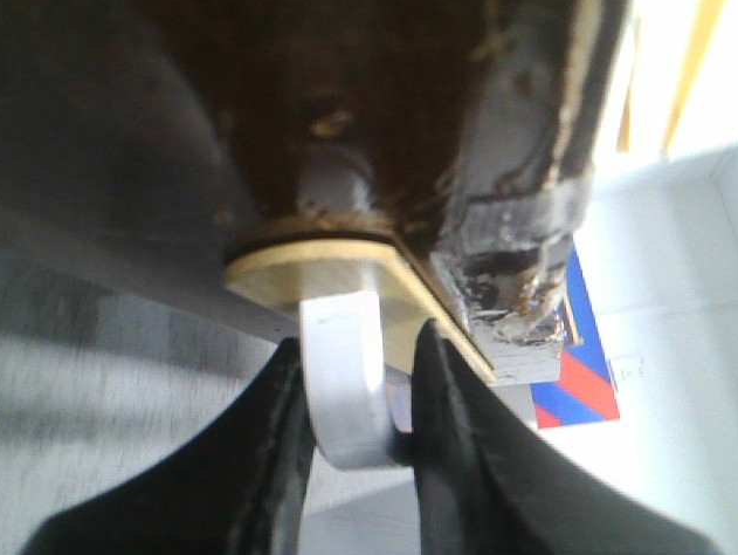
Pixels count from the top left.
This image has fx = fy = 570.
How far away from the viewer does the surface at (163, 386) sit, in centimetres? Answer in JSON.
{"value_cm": 29.4}

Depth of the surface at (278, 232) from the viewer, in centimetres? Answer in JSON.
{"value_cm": 9.1}

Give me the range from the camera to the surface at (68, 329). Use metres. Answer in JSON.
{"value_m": 0.241}

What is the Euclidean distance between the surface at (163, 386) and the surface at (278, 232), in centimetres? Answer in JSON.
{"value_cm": 23.0}

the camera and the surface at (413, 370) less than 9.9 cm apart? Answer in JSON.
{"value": false}

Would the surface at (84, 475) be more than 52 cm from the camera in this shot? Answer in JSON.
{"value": false}

